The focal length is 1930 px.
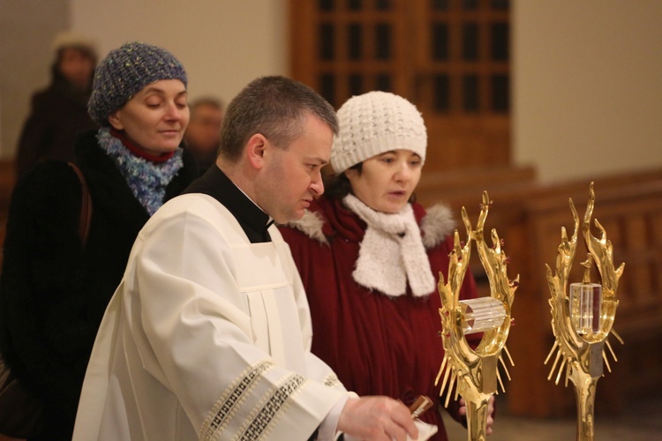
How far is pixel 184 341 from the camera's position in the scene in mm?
3744

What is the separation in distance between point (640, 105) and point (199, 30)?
4.59 m

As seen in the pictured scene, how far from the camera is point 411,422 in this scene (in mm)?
3652

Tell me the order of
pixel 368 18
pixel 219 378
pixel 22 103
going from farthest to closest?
pixel 368 18, pixel 22 103, pixel 219 378

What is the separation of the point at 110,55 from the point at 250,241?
4.09ft

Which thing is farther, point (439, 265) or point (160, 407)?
point (439, 265)

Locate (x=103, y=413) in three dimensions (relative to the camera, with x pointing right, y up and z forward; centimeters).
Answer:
(-49, -41, 415)

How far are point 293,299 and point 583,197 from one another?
783cm

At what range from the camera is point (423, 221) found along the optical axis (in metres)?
5.43

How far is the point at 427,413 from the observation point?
5.07m

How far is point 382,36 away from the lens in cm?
2022

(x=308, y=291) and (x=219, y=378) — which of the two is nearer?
(x=219, y=378)

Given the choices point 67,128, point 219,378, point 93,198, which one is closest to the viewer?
point 219,378

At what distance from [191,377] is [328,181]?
181 cm

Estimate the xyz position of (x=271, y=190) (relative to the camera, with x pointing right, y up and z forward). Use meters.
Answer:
(-0.13, 0.07, 4.20)

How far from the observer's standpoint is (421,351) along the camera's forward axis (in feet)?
16.9

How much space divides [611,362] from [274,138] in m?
7.44

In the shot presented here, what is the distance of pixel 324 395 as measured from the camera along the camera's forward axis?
3791 millimetres

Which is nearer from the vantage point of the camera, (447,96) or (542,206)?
(542,206)

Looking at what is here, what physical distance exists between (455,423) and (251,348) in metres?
7.25

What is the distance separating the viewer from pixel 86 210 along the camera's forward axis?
16.5 ft

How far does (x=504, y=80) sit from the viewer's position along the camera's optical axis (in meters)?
20.3

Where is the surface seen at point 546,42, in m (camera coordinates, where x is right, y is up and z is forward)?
(2.21, 1.82, 19.77)
